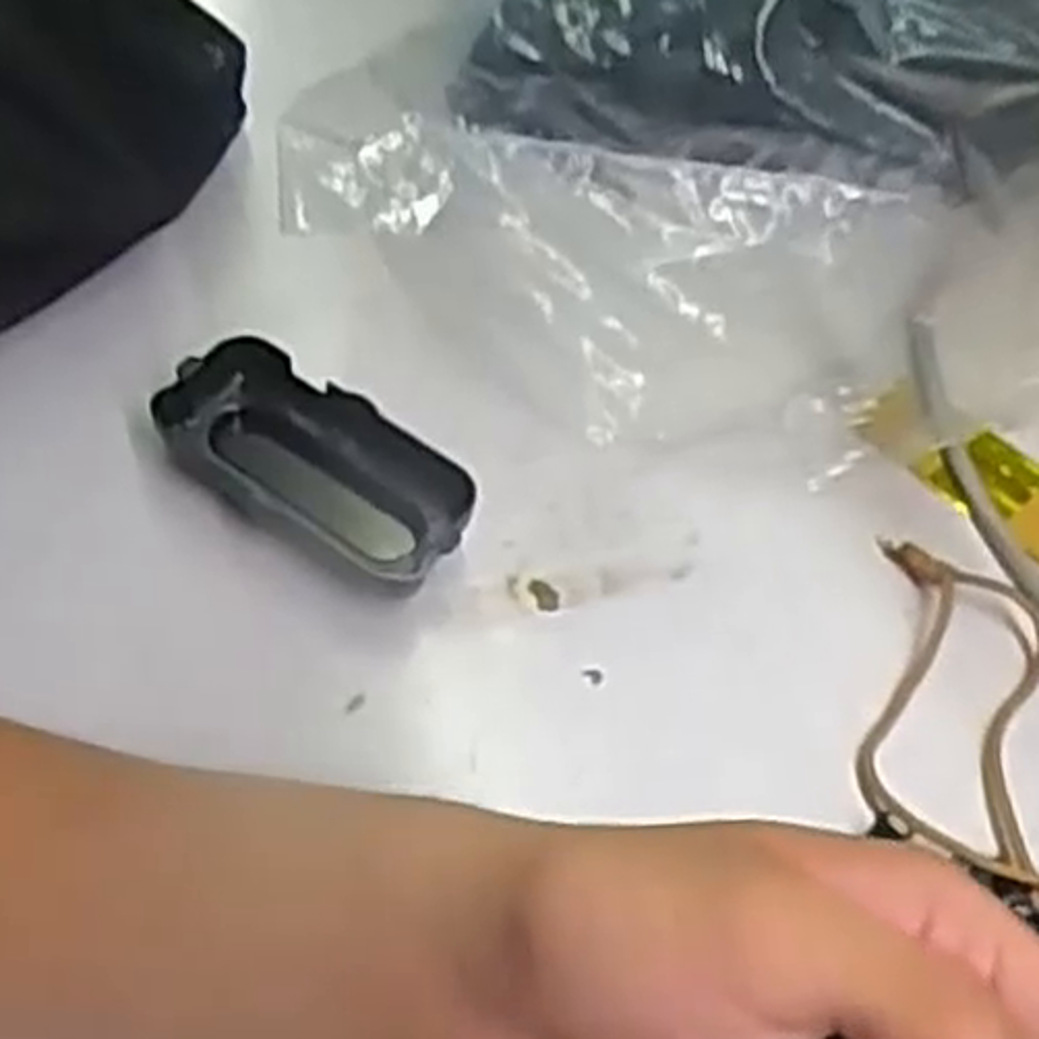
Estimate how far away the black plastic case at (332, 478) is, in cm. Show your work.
Edges: (176, 373), (462, 539)
Real size: about 11.2 cm
Size in the image = sqrt((462 - 176)^2 + (539 - 373)^2) = 331 px
Focal length: about 1500 px
Depth = focal length * real size / size in the image = 1500 * 11.2 / 331 = 50.8 cm
